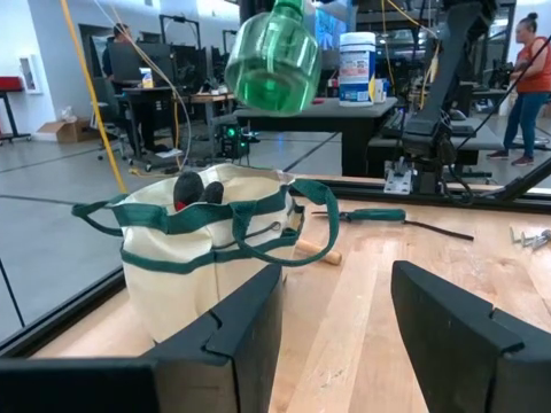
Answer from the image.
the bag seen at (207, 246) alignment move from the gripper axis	left: 9.1cm; down: 8.3cm
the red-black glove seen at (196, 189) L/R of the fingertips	left
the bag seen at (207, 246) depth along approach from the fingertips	19.4cm
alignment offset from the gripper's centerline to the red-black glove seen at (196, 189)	left: 11.6cm; down: 5.4cm
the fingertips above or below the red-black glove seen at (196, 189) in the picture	below
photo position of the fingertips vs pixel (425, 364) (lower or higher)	higher
